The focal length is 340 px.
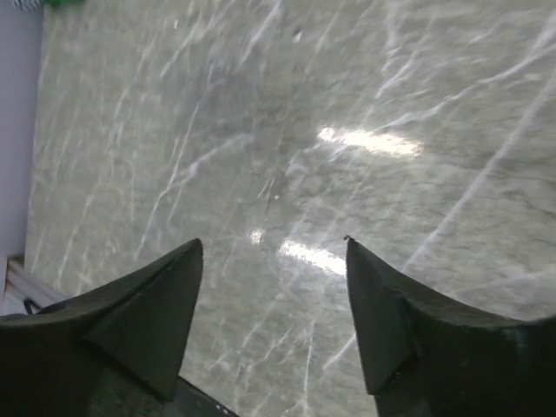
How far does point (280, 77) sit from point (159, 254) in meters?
0.27

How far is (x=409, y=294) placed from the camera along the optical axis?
87 mm

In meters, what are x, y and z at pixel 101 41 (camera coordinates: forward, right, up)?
(0.492, -0.268, 0.241)

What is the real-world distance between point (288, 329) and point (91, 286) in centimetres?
35.1

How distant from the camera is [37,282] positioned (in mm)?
610

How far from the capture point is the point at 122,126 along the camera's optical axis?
47.4 centimetres

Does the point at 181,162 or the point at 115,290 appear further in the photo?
the point at 181,162

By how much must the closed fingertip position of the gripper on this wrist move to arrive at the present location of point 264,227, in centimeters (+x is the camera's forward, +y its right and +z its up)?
(21.1, -1.6, -0.3)

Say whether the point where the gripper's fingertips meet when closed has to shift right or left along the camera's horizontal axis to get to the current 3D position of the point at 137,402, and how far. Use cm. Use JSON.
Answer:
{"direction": "left", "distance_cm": 3.3}

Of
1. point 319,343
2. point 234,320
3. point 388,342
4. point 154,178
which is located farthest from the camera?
point 154,178

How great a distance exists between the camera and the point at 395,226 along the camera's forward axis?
29.3 centimetres

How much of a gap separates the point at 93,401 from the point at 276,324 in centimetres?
29.9

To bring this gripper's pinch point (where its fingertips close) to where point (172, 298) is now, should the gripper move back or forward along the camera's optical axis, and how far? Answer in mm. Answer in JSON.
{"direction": "back", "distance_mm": 36}

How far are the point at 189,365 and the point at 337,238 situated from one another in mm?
260

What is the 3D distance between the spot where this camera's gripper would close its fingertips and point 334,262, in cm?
18.4

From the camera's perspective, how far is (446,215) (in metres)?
0.27

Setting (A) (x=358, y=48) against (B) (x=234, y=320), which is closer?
(A) (x=358, y=48)

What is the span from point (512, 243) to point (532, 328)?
9.93 inches

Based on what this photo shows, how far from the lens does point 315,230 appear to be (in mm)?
331

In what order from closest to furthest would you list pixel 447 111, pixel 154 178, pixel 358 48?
pixel 447 111 → pixel 358 48 → pixel 154 178

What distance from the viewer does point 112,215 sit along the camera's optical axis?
492 millimetres

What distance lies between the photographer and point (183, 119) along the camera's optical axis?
41.4 cm

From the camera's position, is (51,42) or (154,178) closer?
(154,178)

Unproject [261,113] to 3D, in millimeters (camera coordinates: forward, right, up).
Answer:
(358, -24, 98)

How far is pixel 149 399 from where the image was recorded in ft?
0.31

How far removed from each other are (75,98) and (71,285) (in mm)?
300

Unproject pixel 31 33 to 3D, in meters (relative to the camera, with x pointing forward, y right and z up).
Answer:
(0.585, -0.438, 0.300)
